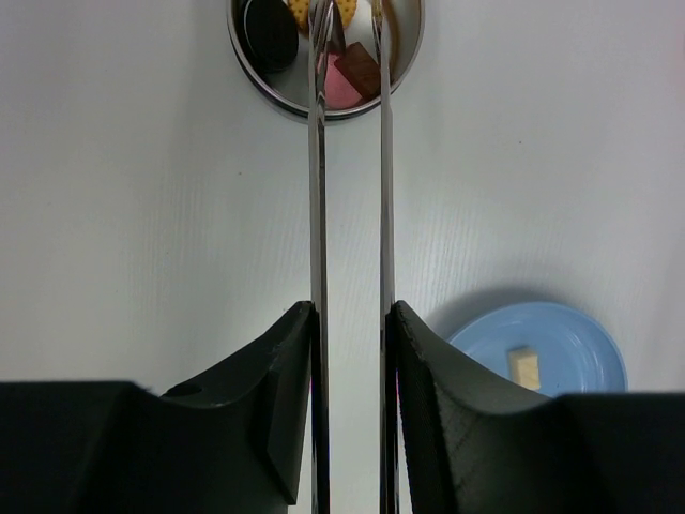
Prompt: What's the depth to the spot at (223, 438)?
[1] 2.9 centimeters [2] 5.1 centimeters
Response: [2]

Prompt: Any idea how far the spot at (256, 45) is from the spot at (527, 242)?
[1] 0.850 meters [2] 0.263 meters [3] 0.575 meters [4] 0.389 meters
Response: [2]

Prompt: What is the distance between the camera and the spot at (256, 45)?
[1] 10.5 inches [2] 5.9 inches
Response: [1]

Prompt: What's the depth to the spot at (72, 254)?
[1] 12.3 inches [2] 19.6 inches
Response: [1]

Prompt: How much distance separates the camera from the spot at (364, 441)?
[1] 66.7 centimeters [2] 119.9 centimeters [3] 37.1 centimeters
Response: [3]

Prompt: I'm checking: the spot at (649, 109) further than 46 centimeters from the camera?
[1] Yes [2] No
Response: [2]

